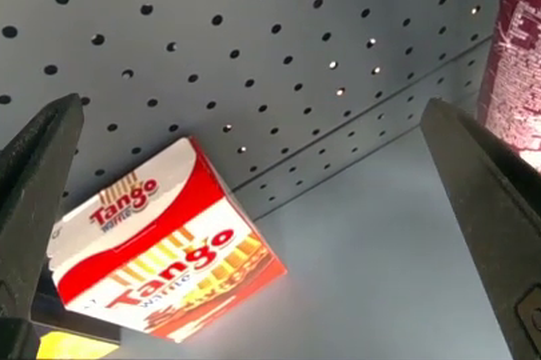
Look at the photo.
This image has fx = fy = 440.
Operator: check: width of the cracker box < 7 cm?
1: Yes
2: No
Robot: 2
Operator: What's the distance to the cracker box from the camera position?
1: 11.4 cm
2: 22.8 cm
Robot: 2
